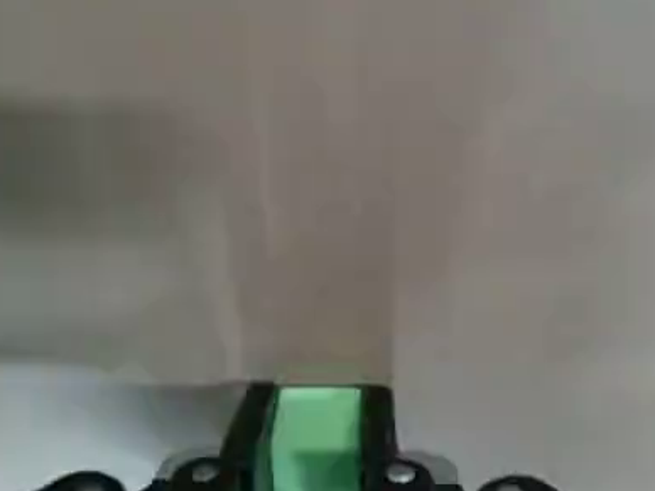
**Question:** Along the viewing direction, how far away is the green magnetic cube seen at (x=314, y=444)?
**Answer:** Estimated at 13.4 cm.

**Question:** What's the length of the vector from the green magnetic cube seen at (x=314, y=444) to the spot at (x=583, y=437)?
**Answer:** They're about 6.8 cm apart.

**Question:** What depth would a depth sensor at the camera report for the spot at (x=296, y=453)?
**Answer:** Depth: 13.3 cm.

